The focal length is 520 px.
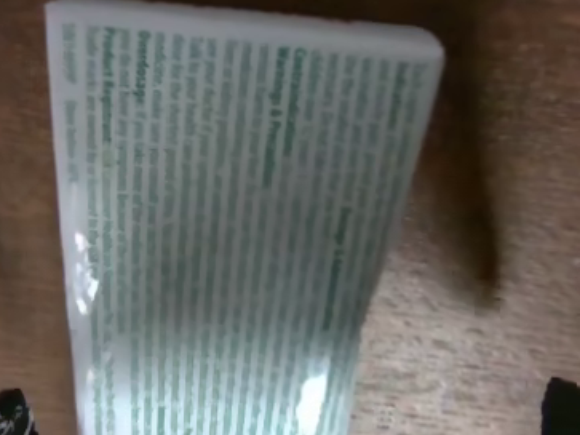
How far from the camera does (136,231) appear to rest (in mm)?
71

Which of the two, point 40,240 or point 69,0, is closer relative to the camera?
point 69,0

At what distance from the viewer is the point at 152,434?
0.277 feet

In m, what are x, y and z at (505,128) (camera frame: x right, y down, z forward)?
(0.040, -0.016, 0.098)

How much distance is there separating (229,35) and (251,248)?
0.092 ft

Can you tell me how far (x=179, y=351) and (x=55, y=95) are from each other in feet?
0.133

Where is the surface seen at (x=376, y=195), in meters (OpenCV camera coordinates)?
(0.012, -0.003, 0.071)

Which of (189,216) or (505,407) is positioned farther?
(505,407)

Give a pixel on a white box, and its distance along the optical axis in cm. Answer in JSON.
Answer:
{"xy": [237, 263], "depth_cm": 7.3}

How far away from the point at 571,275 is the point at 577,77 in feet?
0.133

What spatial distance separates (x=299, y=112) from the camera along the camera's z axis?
0.066 metres

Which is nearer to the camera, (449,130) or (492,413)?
(449,130)

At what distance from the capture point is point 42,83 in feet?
0.304

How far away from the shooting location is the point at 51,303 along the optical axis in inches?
4.32

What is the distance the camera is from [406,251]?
0.351ft

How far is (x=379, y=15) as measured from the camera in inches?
3.55

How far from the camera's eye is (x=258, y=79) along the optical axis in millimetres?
65

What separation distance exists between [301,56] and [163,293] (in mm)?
38
